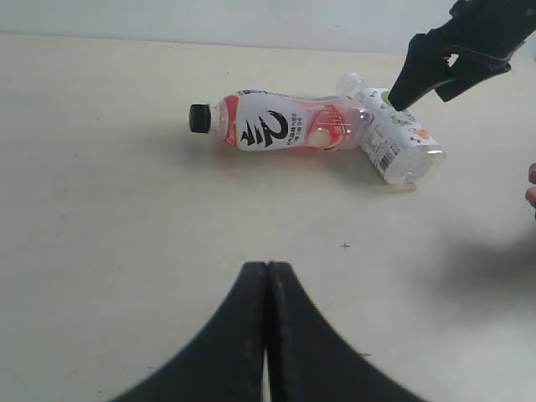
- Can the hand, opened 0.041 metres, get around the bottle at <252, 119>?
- No
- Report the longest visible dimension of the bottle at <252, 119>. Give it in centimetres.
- 21.0 centimetres
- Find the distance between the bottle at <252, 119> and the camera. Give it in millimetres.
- 425 millimetres
